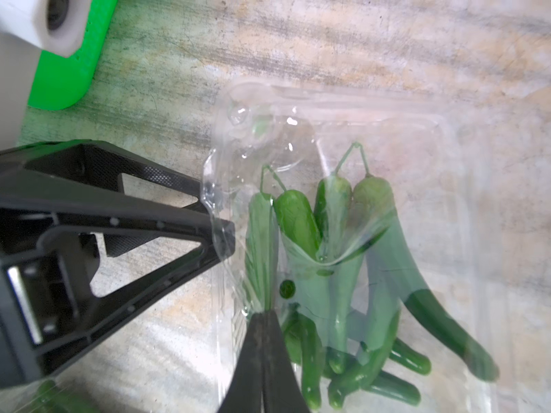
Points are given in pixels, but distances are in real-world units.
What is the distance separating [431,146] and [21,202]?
0.241 meters

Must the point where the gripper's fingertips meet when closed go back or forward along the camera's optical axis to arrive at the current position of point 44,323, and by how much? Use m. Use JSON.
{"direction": "back", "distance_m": 0.024}

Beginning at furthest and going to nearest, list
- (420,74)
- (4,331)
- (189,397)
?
(420,74), (189,397), (4,331)

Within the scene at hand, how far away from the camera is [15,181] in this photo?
0.070 metres

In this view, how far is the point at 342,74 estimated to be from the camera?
196mm

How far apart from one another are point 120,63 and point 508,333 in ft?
1.215

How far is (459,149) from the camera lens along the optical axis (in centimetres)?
19.0

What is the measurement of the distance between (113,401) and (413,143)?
300 mm

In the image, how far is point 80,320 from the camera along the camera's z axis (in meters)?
0.079

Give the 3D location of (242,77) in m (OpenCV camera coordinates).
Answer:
(-0.029, -0.105, 0.197)

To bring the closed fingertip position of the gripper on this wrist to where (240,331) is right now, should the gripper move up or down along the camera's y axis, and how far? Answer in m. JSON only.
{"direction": "down", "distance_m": 0.041}

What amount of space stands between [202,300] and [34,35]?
166mm

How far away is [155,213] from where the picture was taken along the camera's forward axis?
0.080 metres

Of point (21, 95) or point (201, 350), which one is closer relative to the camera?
point (21, 95)

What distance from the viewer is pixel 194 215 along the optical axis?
91 mm

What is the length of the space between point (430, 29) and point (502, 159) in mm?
115

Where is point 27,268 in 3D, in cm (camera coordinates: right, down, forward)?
(-8.0, 1.9, 7.0)

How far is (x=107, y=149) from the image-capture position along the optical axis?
12.1 cm

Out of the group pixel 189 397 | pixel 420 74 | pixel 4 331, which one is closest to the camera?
pixel 4 331

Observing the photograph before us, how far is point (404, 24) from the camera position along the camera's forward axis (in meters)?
0.200

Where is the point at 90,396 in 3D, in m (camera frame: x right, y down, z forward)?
(-0.143, 0.137, 0.175)

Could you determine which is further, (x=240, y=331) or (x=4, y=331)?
(x=240, y=331)

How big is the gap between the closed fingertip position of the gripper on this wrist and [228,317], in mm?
94

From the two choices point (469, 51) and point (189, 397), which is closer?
point (189, 397)

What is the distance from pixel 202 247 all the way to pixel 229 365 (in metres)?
0.121

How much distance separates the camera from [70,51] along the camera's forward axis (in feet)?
0.270

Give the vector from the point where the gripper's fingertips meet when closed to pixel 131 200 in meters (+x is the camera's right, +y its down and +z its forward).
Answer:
(-0.046, -0.049, -0.018)
